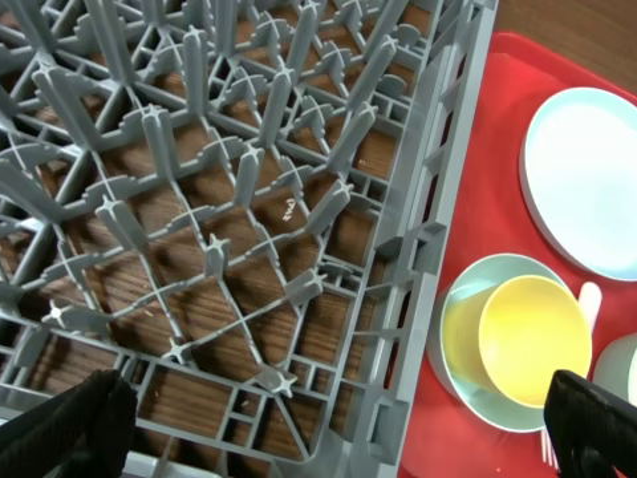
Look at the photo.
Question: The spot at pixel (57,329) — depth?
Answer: 0.261 m

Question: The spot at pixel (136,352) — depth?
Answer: 0.264 m

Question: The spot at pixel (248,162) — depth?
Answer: 0.224 m

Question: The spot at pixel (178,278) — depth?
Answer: 0.289 m

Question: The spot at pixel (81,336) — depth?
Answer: 0.261 m

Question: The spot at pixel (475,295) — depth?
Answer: 0.270 m

